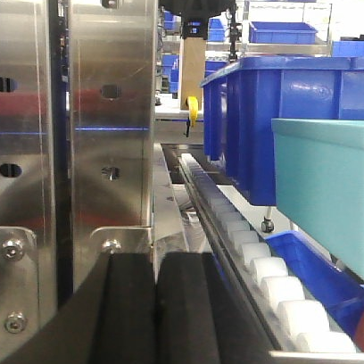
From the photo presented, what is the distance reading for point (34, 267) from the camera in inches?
10.50

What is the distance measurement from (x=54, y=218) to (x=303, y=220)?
0.796 feet

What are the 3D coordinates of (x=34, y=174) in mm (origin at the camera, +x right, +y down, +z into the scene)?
(-85, -4, 249)

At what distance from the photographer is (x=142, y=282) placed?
4.08 inches

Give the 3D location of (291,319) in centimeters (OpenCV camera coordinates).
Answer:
(7.1, 8.9, 30.0)

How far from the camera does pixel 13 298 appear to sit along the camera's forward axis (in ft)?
0.89

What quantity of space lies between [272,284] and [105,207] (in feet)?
0.48

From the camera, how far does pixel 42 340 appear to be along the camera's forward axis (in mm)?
81

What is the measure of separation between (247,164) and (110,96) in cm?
33.0

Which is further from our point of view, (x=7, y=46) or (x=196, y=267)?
(x=7, y=46)

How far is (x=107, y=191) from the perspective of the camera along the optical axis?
10.32 inches

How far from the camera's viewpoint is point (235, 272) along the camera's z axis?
372mm

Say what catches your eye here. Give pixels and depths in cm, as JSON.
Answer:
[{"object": "steel uprights", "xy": [52, 96], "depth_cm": 23.7}, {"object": "white rollers", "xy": [265, 272], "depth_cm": 35.6}]

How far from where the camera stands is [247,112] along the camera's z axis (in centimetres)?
53.1

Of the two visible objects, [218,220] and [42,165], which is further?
[218,220]

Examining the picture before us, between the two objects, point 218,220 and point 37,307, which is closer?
point 37,307

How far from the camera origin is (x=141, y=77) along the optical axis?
0.797 feet

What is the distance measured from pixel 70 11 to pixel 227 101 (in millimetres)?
425
